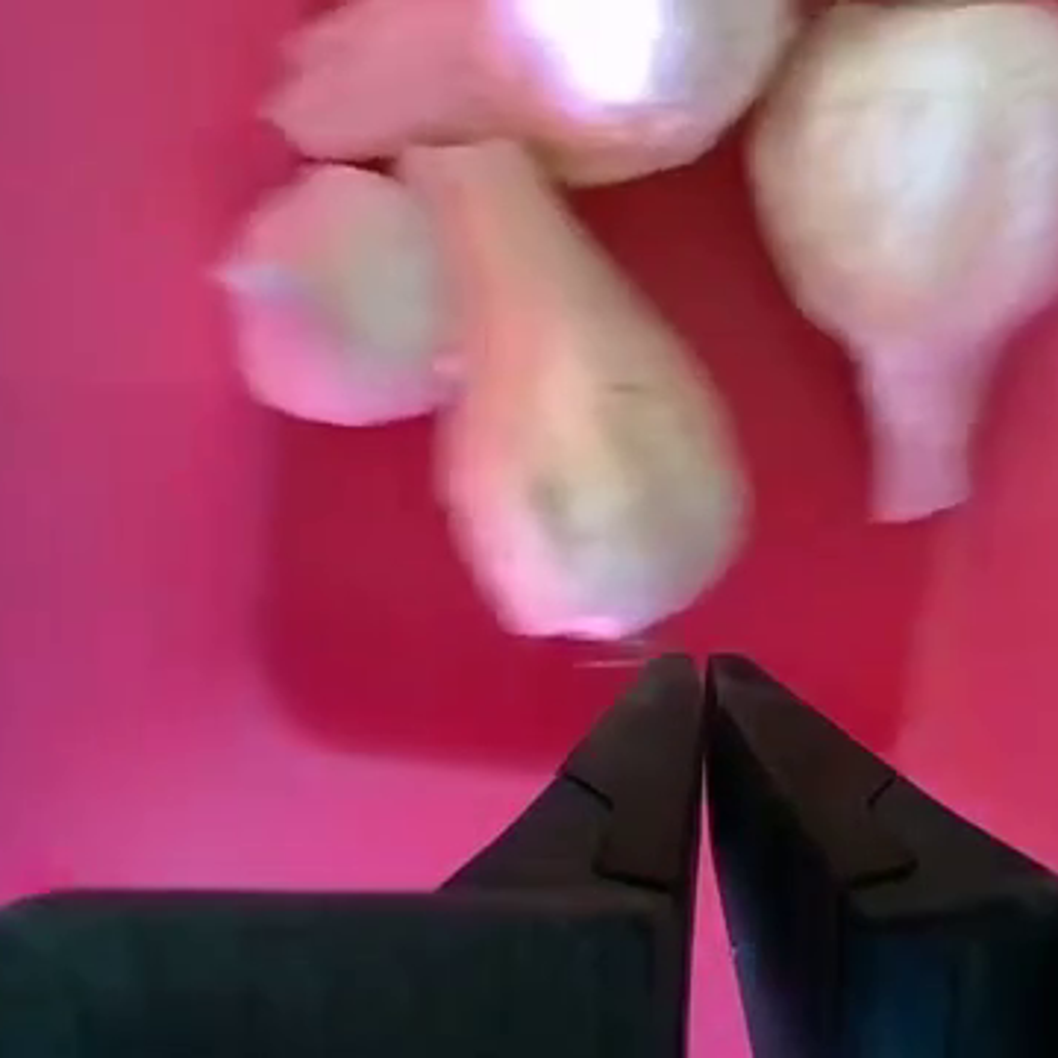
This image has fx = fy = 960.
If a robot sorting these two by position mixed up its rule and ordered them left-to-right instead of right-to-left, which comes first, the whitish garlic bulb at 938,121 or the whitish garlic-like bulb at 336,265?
The whitish garlic-like bulb
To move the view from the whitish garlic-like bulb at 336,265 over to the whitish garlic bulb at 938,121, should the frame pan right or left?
Right
